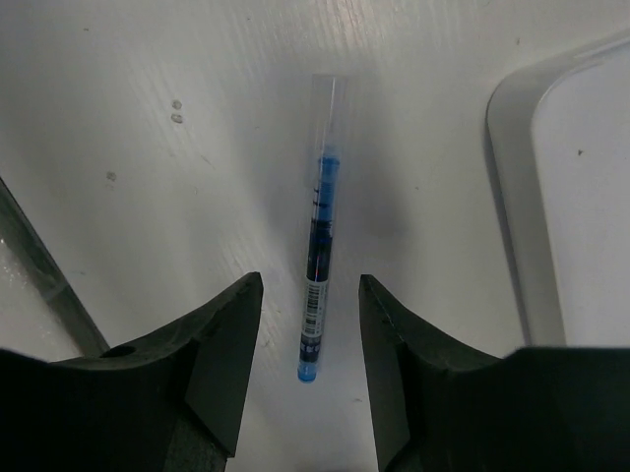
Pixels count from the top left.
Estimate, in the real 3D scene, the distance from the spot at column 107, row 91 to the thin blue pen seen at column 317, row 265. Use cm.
10.9 cm

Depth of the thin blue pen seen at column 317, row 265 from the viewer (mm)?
169 mm

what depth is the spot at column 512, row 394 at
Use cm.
3.4 cm

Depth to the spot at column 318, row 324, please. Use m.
0.182 m

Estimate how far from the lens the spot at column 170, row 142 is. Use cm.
15.5 cm

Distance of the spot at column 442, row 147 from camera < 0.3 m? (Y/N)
Y

